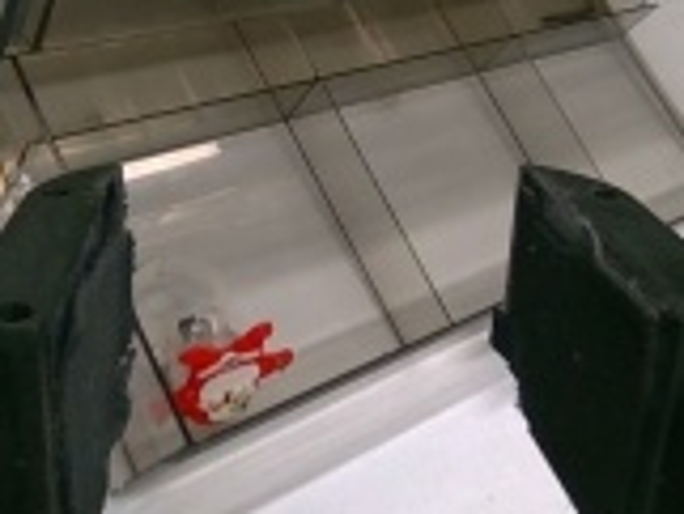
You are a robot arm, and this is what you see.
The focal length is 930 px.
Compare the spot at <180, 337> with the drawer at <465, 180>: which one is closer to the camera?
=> spot at <180, 337>
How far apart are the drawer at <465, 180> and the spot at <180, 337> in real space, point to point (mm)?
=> 99
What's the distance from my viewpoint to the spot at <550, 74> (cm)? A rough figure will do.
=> 29
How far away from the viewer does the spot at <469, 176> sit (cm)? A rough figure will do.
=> 25
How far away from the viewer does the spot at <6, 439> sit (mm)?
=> 75
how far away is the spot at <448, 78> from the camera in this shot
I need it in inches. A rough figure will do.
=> 10
